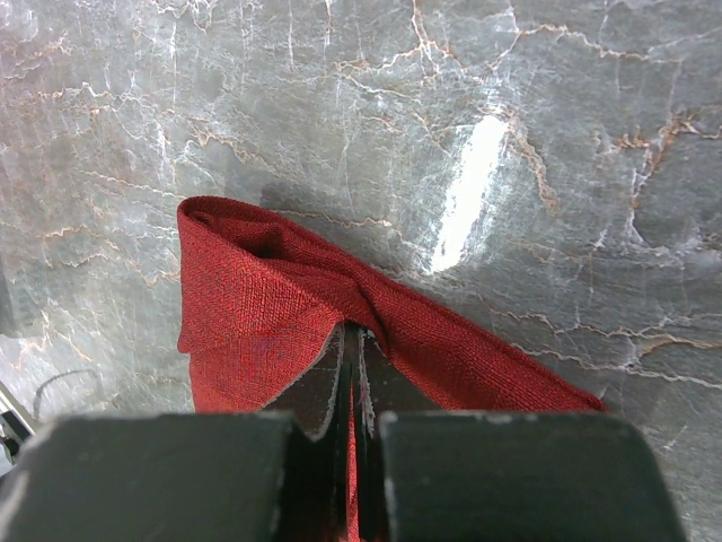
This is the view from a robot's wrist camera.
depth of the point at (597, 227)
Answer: roughly 10.6 centimetres
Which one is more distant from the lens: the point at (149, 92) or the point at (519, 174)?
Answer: the point at (149, 92)
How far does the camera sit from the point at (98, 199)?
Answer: roughly 24.4 centimetres
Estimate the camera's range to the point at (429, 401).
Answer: roughly 8.5 centimetres
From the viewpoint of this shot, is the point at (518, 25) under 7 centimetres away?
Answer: nope
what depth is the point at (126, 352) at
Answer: roughly 28.1 centimetres
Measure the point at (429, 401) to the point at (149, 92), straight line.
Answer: roughly 18.1 centimetres
